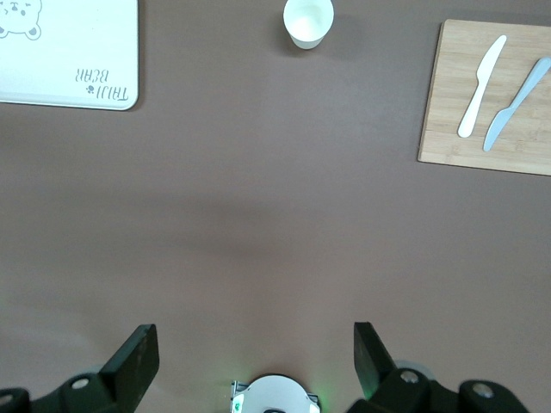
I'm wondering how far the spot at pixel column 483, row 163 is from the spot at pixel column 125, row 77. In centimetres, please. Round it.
67 centimetres
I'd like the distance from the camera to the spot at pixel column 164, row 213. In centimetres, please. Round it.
66 centimetres
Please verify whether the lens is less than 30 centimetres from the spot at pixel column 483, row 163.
Nope
